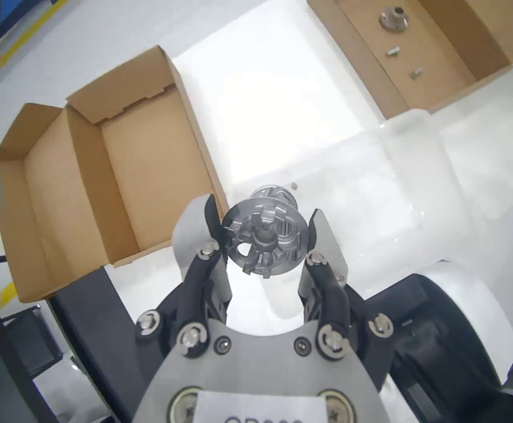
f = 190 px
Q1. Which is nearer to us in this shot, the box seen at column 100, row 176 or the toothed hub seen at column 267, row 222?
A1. toothed hub

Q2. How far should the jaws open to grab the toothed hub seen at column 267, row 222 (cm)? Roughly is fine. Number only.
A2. 5

